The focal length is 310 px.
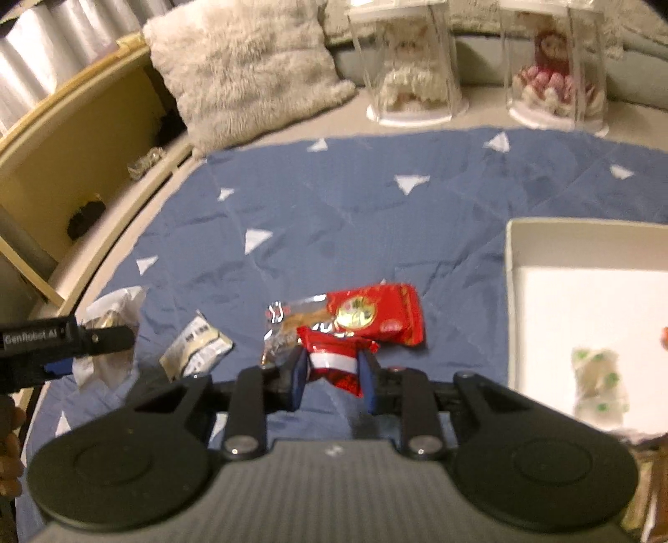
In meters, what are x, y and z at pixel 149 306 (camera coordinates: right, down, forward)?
(-0.223, 0.027, 0.327)

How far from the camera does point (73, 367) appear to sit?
0.165m

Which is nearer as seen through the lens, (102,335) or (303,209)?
(102,335)

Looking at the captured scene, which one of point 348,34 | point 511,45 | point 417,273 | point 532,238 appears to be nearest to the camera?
point 532,238

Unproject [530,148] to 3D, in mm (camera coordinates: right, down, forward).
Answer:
(247, -171, 306)

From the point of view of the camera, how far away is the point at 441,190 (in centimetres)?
31.3

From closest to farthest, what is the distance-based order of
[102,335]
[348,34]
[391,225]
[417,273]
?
[102,335] < [417,273] < [391,225] < [348,34]

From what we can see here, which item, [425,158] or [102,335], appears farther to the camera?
[425,158]

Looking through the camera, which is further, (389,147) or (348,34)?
(348,34)

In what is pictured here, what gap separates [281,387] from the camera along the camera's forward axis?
0.304 ft

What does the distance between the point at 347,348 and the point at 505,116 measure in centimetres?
51.9

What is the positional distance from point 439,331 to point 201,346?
209 millimetres

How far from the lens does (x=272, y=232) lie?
1.143ft

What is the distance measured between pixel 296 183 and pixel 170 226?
20.2cm

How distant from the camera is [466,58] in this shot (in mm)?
475

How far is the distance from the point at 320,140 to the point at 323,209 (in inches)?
7.09

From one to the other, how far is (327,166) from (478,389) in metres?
0.383

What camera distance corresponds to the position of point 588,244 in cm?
18.7

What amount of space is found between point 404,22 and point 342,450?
55.6cm

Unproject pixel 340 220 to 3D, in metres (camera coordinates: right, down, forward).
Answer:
(0.007, -0.069, 0.333)

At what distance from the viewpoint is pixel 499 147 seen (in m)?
0.327

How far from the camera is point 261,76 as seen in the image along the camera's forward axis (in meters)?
0.480

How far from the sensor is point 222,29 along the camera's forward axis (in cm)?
41.1
